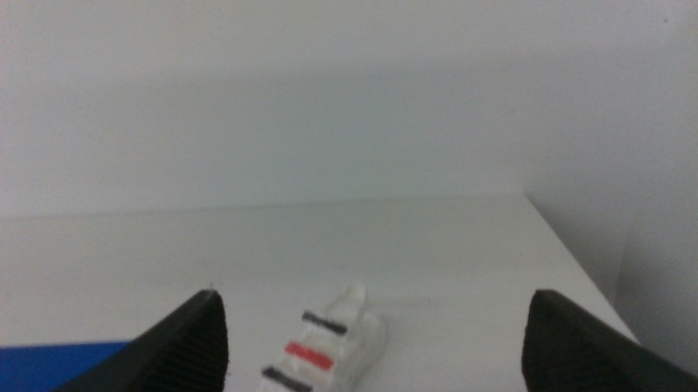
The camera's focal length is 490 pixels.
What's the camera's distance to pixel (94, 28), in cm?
56.7
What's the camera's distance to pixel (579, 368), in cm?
9.4
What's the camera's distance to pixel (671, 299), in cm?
57.9
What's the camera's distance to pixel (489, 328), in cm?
40.2
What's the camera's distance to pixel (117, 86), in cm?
59.5
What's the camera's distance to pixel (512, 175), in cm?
63.9
